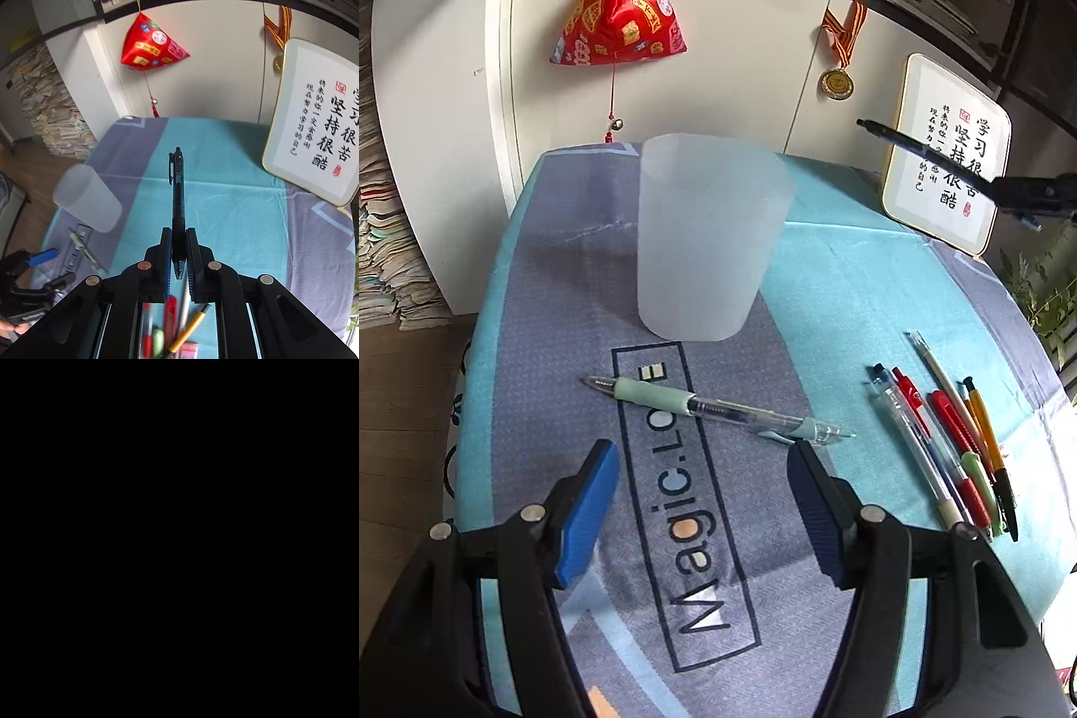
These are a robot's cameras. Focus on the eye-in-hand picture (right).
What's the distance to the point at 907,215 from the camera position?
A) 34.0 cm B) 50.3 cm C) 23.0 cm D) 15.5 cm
A
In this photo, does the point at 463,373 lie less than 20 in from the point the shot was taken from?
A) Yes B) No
B
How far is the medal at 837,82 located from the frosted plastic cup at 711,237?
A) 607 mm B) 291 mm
A
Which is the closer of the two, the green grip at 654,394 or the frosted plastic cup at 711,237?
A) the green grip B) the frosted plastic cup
B
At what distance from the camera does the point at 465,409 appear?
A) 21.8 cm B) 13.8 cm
B
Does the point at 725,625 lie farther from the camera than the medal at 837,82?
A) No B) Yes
A
